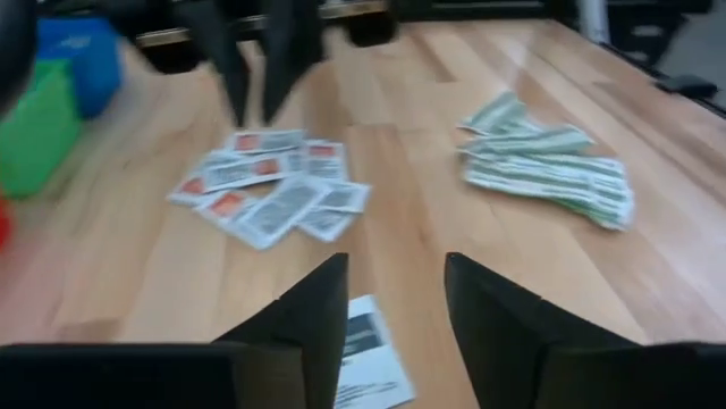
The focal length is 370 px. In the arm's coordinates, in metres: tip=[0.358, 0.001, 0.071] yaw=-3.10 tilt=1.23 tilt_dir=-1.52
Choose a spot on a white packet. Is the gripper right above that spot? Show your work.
White packet: at (258, 141)
Going straight down, the gripper lands at: (397, 392)
Error right in the picture ≈ -0.104 m
Error up in the picture ≈ 0.201 m
Picture right, in the arm's axes = (cos(yaw), sin(yaw)) = (cos(-3.10), sin(-3.10)) = (-0.999, -0.042)
Picture up, in the arm's axes = (-sin(yaw), cos(yaw)) = (0.042, -0.999)
Move = error right × picture right + error up × picture up = -0.104 × (-0.999, -0.042) + 0.201 × (0.042, -0.999) = (0.112, -0.196) m
Goal = tip + move = (0.358, 0.001) + (0.112, -0.196) = (0.470, -0.195) m
Length of the move = √(0.112² + (-0.196)²) = 0.226 m
Lined up (within 0.02 m)? 0.226 ≥ 0.02, so no
